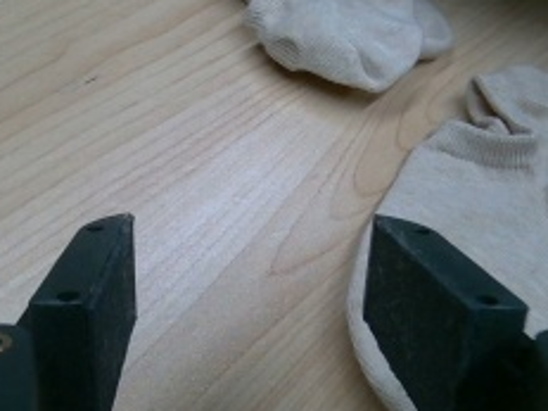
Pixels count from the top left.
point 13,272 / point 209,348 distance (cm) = 6
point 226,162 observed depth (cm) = 19
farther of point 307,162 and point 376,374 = point 307,162
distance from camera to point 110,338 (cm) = 8
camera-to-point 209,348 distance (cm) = 14
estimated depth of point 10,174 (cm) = 17
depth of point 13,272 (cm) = 15
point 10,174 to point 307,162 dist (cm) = 10
